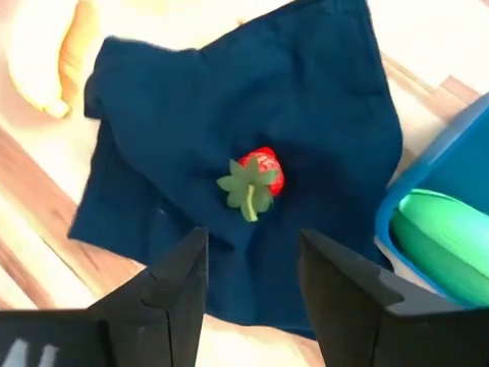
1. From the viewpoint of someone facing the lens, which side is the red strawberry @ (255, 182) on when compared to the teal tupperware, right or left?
right
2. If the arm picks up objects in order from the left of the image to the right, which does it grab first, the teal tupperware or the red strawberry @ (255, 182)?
the red strawberry
